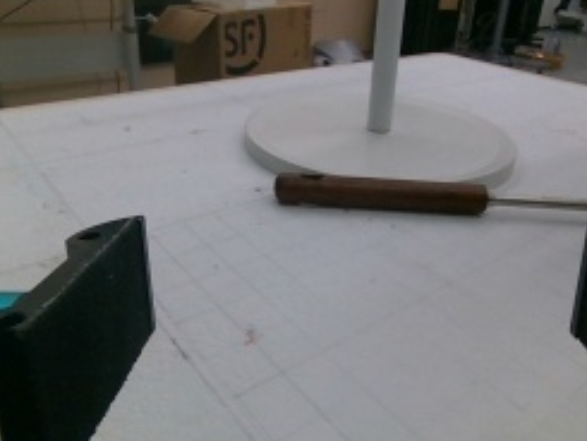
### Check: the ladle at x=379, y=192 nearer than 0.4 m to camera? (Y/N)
Y

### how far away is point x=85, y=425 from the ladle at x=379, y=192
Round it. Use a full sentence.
In the real scene, the ladle at x=379, y=192 and point x=85, y=425 are separated by 0.24 m, point to point.

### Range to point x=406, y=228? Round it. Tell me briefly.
Measured from the camera, point x=406, y=228 is 0.29 m away.

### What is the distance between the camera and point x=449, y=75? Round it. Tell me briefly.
Point x=449, y=75 is at a depth of 0.67 m.

